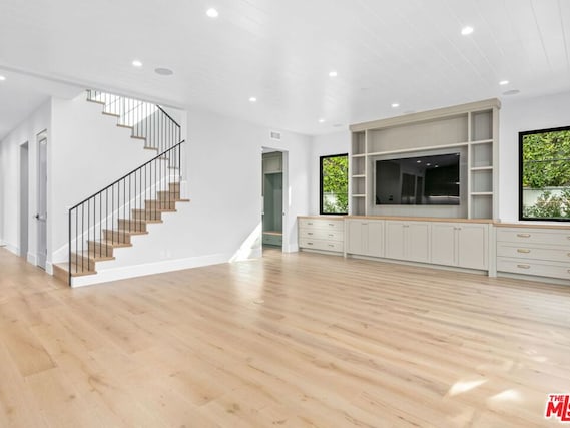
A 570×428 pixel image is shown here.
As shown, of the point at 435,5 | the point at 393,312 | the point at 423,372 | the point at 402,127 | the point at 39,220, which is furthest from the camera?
the point at 402,127

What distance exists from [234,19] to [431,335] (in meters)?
3.33

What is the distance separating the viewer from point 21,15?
3.13 m

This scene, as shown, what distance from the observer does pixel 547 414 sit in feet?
6.50

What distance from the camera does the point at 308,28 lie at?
349cm

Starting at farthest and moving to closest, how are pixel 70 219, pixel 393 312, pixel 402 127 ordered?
pixel 402 127, pixel 70 219, pixel 393 312

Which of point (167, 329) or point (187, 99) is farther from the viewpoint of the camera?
point (187, 99)

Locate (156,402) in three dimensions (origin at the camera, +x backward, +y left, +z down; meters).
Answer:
(-2.02, 0.74, 1.08)

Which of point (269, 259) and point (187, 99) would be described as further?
point (269, 259)

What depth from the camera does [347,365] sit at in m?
2.53

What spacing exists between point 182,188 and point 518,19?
5075mm

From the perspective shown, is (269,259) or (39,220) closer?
(39,220)

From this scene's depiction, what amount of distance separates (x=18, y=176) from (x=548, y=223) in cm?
971

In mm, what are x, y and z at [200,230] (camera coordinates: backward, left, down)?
(-6472, 1540, 292)

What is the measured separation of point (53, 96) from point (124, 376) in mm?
4833

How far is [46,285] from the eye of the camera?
4.79 meters

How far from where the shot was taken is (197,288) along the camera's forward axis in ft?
15.6

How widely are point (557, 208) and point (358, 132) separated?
3843 millimetres

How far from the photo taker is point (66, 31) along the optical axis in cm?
344

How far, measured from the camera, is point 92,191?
5.89 m

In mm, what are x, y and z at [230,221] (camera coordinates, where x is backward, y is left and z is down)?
(-7005, 1070, 137)

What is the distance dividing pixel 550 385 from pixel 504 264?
3.79 m

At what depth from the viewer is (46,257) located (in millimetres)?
5765
